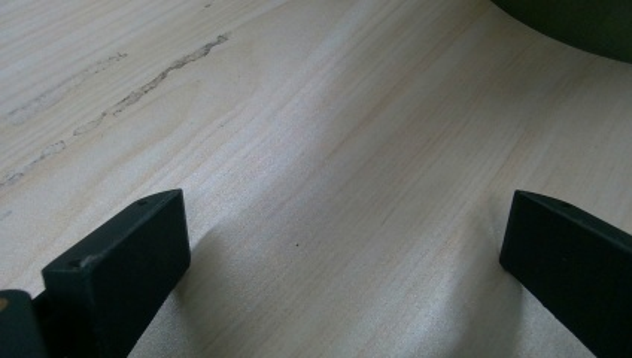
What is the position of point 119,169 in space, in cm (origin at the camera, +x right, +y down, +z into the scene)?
(-6.7, -0.3, 11.1)

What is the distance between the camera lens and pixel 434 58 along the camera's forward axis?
0.134 meters

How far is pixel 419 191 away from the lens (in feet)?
0.353

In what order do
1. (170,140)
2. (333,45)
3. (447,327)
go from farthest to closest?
(333,45), (170,140), (447,327)

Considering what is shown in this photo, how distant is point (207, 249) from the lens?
0.324 feet

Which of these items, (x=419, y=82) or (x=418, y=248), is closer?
(x=418, y=248)

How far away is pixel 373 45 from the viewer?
0.138 meters

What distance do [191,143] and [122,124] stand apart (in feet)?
0.093

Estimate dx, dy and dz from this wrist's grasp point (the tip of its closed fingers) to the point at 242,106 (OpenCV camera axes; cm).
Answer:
(-3.8, -3.5, 0.9)

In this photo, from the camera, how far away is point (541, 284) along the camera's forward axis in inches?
2.93

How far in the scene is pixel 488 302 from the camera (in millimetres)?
92

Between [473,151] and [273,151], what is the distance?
71 mm

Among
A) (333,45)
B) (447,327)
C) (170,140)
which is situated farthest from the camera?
(333,45)

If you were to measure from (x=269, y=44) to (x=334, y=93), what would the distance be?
39 millimetres

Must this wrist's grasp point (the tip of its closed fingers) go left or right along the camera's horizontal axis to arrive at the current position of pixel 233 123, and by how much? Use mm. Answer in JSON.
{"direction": "left", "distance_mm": 40}

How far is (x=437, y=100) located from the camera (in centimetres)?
12.5

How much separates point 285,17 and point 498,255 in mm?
128

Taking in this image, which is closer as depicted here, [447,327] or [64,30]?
[447,327]

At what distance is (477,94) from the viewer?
12.6 cm

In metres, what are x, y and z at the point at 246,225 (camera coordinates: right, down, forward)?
(-0.022, 0.015, 0.102)

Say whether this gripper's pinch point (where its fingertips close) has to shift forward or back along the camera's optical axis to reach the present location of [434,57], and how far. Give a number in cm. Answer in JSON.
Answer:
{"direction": "forward", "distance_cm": 2.1}

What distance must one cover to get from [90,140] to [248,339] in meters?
0.090

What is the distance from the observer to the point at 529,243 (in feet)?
0.255

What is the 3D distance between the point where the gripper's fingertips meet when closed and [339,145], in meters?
0.020

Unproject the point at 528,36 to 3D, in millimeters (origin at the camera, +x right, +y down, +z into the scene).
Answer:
(93, -63, 141)

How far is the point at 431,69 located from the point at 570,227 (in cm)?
8.5

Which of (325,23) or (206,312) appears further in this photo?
(325,23)
